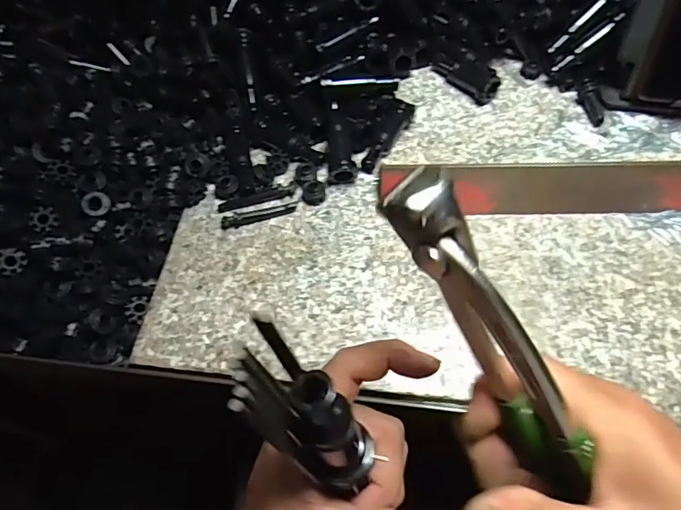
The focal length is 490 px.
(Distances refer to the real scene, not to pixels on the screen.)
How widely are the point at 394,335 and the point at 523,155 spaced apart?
0.192m

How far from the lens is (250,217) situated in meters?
0.377

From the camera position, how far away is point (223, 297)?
1.129 feet

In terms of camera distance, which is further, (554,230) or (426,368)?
(554,230)

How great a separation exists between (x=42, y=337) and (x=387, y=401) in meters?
0.242

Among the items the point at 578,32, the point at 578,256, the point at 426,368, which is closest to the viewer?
the point at 426,368

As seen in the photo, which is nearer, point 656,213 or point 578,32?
point 656,213

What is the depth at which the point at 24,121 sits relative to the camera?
1.215ft

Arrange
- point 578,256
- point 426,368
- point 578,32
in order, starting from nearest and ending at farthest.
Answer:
point 426,368, point 578,256, point 578,32

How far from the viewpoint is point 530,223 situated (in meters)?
0.364

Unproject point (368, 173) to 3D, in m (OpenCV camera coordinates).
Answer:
(0.023, -0.066, 0.397)

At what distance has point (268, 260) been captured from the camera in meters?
0.358

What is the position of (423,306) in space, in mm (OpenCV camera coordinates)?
(56, 35, 332)

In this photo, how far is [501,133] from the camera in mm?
416

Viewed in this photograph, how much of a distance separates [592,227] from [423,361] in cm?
22.2

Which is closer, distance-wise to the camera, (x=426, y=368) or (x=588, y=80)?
(x=426, y=368)

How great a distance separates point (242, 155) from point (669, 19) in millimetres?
344

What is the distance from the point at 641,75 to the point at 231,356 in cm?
38.8

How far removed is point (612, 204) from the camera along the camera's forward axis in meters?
0.365

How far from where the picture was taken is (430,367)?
8.28 inches

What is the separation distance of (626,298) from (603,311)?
2.0 cm

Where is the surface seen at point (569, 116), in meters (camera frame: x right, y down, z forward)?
(0.197, -0.120, 0.424)

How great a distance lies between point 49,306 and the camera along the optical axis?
346 millimetres
